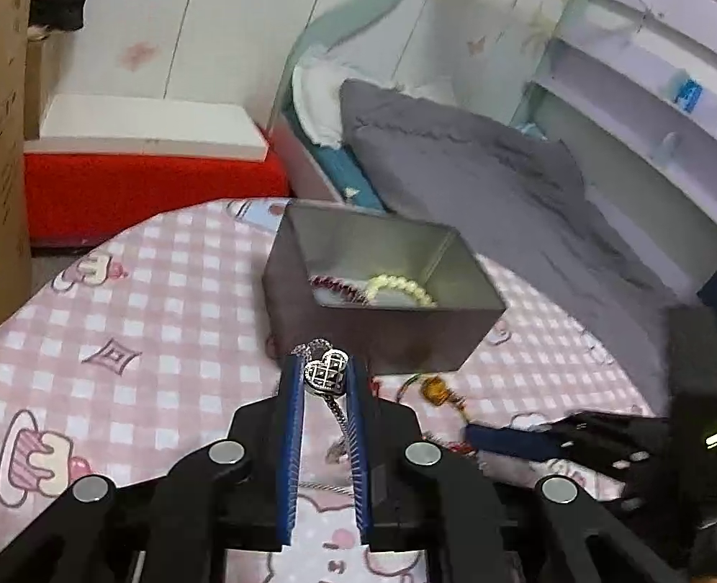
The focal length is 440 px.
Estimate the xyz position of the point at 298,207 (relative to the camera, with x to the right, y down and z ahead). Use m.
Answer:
(-0.040, -0.055, 0.289)

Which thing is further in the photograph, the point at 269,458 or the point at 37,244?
the point at 37,244

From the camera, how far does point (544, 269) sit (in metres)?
0.976

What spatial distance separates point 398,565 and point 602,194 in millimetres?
1809

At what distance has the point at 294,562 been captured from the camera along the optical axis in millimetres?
184

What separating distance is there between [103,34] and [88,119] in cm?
27.7

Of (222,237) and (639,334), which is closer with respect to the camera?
(222,237)

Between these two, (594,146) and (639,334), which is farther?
(594,146)

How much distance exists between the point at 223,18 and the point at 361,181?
662mm

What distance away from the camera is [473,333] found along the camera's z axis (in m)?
0.295

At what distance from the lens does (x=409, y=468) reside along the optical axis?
77mm

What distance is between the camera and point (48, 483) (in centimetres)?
15.8

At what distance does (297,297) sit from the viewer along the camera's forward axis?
250 mm

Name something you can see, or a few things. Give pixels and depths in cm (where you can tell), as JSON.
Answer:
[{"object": "grey metal box", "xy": [380, 289], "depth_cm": 36.1}, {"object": "grey bed", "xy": [502, 174], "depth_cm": 131.8}, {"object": "silver necklace", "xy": [327, 373]}]

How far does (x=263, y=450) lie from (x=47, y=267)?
49.70 inches

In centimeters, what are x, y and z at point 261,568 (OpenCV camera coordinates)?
(-4.2, 13.1, 17.6)

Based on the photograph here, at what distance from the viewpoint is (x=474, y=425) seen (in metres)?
0.250

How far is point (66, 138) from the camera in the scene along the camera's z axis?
0.867 meters
